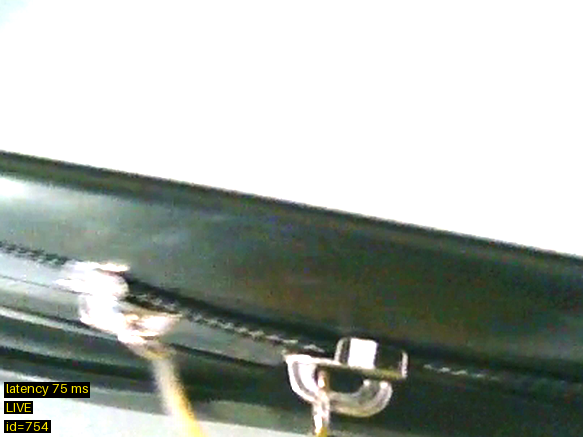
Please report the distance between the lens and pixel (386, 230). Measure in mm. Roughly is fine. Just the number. 65
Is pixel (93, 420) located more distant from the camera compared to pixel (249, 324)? yes
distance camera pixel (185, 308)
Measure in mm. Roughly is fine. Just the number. 84
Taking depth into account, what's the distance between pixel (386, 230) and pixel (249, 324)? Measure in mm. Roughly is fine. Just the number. 31
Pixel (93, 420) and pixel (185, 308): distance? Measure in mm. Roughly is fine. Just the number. 103
